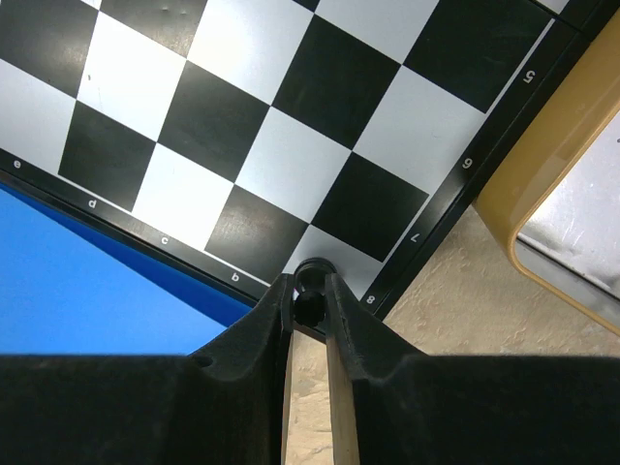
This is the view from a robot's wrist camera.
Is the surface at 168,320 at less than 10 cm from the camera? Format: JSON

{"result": false}

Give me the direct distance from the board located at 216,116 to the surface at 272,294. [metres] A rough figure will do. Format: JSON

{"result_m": 0.07}

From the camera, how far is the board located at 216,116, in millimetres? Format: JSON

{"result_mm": 146}

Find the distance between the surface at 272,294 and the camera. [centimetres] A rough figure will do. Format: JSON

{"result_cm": 12}

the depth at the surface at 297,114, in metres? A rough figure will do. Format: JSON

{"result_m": 0.14}

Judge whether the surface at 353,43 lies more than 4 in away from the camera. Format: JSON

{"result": true}

